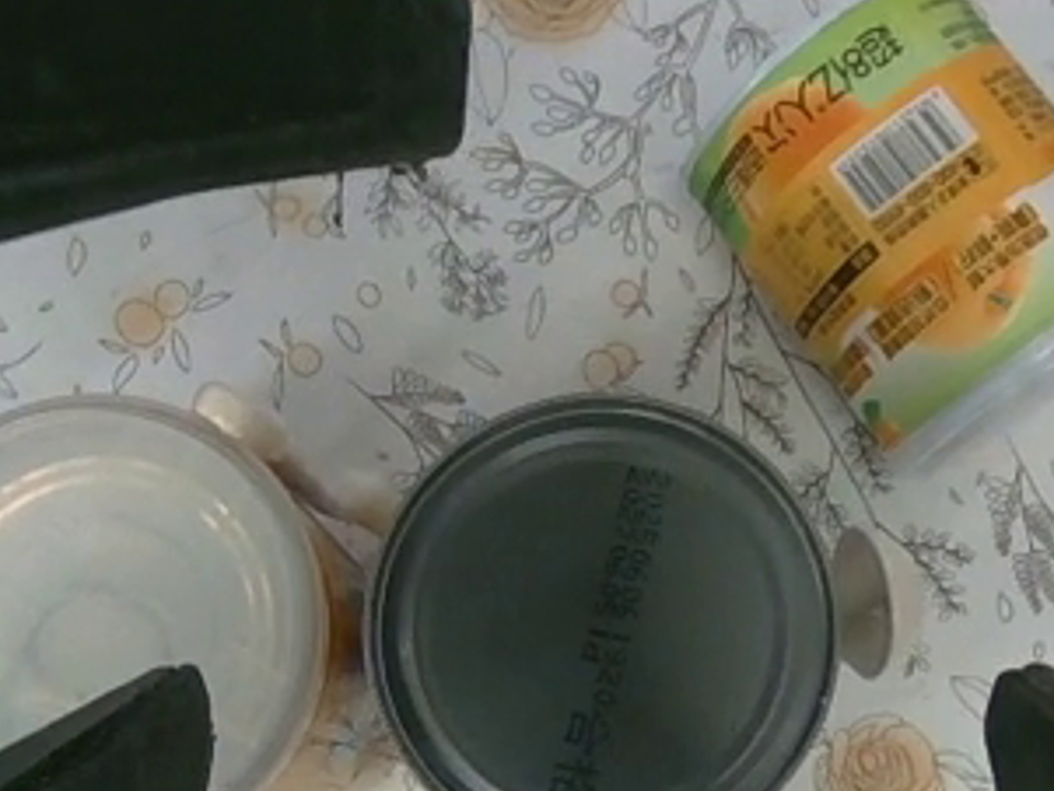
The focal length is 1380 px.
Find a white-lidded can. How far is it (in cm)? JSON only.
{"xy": [89, 631], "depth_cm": 18.5}
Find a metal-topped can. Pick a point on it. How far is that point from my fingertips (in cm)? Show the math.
Where the fingertips would meet: at (601, 695), depth ~ 14.9 cm
Metal-topped can: at (600, 631), depth ~ 18.8 cm
Forward = object depth - fingertip depth = 18.8 - 14.9 = 3.9 cm
Right of the fingertips ~ 0.0 cm
Down from the fingertips ~ -0.4 cm
Straight-line distance = sqrt(forward**2 + right**2 + down**2) = sqrt(3.9**2 + 0.0**2 + (-0.4)**2) = 3.9 cm
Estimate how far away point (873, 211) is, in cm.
27.5
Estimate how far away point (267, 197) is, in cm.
34.5
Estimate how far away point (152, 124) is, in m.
0.079
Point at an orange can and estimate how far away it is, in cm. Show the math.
Pixel: (943, 211)
Opposite edges: (790, 49), (1049, 376)
Size in pixels = sqrt((1049 - 790)**2 + (376 - 49)**2) = 417 px
Physical size ~ 8.4 cm
Distance = focal length * physical size / size in pixels = 1380 * 8.4 / 417 = 27.8 cm
